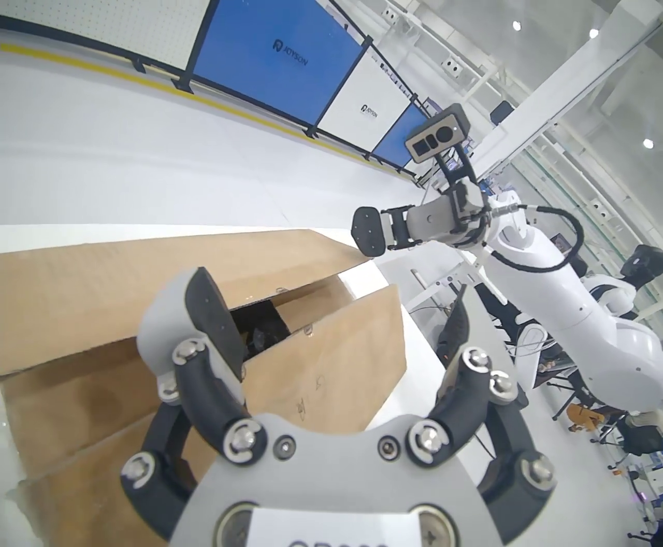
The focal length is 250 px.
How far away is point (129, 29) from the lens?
4.482 ft

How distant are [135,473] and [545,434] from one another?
361.5 cm

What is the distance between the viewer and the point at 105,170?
1.05m

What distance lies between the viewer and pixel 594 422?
264.7cm

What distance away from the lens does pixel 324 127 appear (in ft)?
9.85

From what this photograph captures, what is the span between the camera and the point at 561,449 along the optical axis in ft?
8.02

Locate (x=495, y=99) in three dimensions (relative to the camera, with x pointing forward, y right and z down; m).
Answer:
(5.124, 3.455, -3.818)

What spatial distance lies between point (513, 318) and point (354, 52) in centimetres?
285.0

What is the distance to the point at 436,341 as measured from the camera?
6.587 ft

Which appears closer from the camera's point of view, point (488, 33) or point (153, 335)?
point (153, 335)

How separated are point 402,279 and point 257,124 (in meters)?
2.00

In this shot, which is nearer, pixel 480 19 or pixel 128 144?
pixel 128 144

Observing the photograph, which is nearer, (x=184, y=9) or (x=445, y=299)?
(x=184, y=9)

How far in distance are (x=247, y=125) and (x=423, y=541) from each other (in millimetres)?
2613

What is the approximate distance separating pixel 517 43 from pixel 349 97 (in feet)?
15.62

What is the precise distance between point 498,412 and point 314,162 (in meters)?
2.83

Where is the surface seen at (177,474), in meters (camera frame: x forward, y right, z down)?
(0.068, -0.046, 0.058)

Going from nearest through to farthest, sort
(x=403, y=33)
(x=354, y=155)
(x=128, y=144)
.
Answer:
(x=128, y=144), (x=354, y=155), (x=403, y=33)

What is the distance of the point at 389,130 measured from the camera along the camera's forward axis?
12.347 feet

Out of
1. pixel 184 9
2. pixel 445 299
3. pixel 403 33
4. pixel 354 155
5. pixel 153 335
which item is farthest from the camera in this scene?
pixel 403 33

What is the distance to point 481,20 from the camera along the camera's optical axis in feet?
14.89

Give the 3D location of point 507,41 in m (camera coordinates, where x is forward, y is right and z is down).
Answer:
(4.618, 3.508, -4.817)

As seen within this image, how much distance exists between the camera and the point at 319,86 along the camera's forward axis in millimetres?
2496
